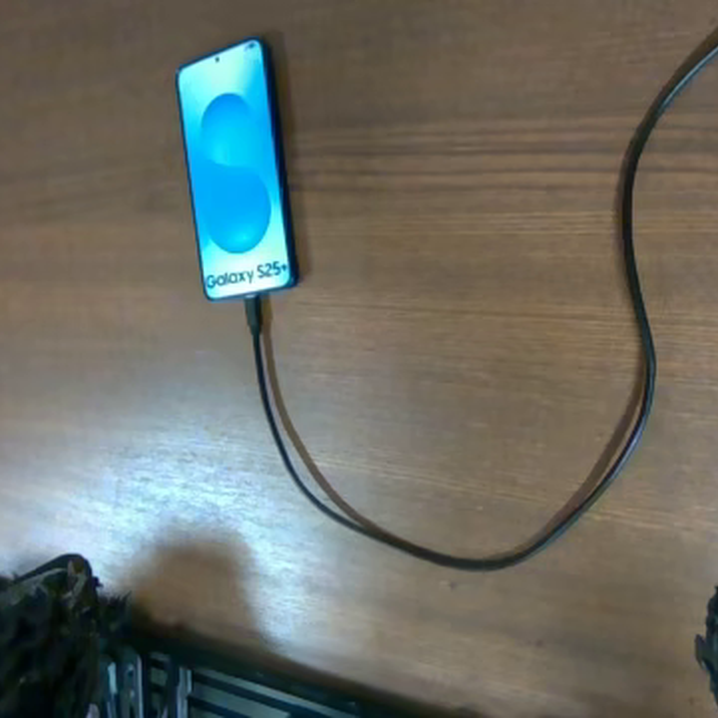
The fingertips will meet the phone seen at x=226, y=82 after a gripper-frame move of 12.4 cm to the left, 6.0 cm up and 38.2 cm forward.
